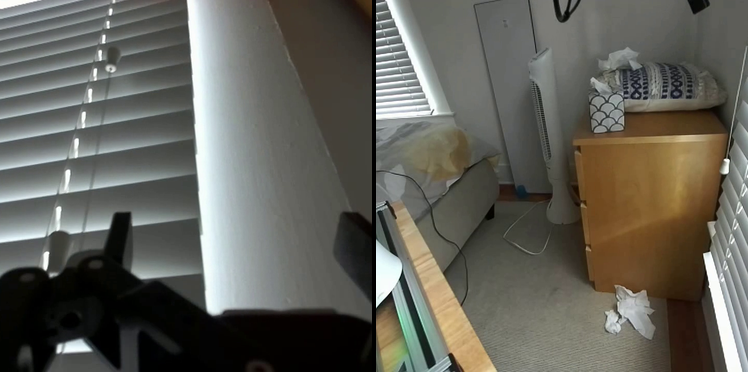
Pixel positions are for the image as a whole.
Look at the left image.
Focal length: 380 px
How much distance lies between the point at <333, 69> and the point at <281, 255>, point to point? Answer in metres. Return JSON.
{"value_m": 0.30}
What distance separates the point at <240, 109> from the point at <0, 292>? Answer in metres. Return JSON.
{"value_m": 0.34}
is the point at <367, 24> further away than 1 m from cam
Return JSON.
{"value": false}
